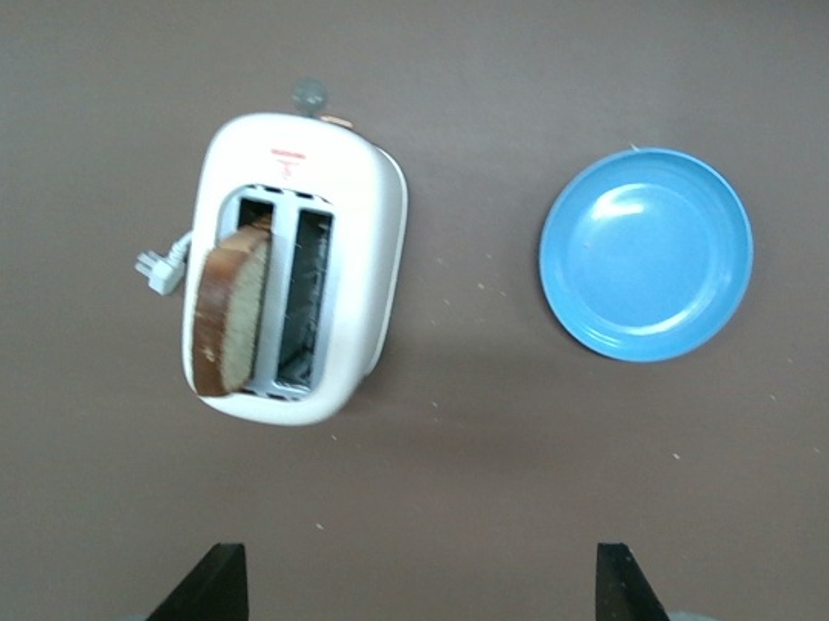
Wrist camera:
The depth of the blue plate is 0.572 metres.
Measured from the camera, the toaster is 0.404 metres away.
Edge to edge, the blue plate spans 0.199 metres.
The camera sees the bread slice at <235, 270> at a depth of 0.354 metres.
